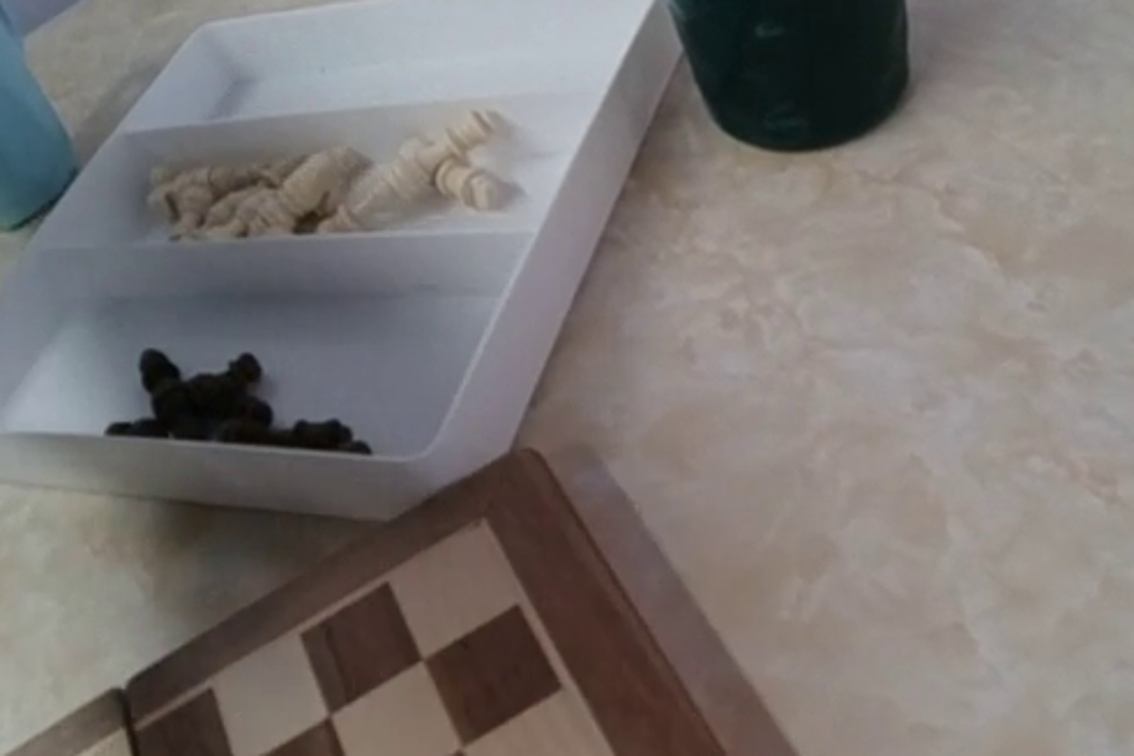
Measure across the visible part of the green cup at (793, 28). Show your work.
Physical size ≈ 8.4 cm
Opposite edges: (678, 28), (906, 28)
Size in the image = 906 - 678 = 228 px
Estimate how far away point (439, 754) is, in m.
0.291
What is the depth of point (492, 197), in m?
0.450
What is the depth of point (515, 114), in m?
0.458
